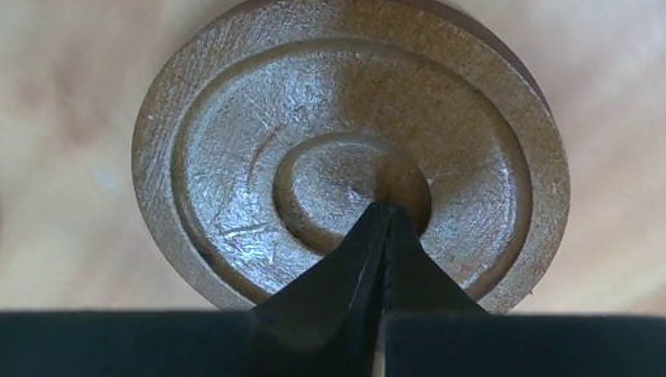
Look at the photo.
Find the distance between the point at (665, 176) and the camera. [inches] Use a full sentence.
Looking through the camera, the point at (665, 176) is about 5.3 inches away.
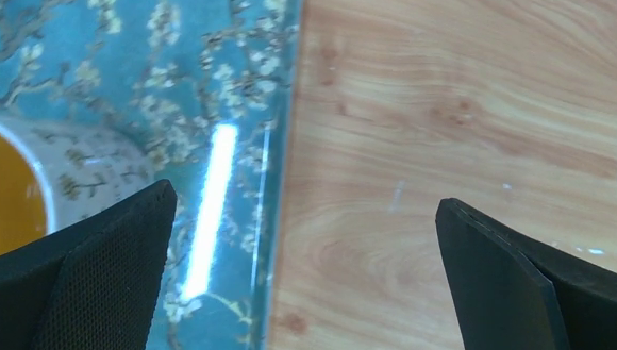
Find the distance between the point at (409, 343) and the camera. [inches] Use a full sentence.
Looking through the camera, the point at (409, 343) is about 11.8 inches away.
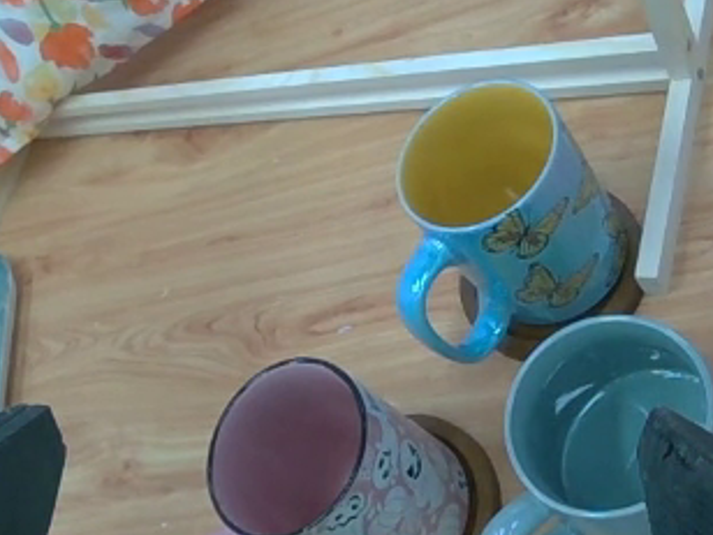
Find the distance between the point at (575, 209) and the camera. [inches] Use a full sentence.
Looking through the camera, the point at (575, 209) is about 18.8 inches away.
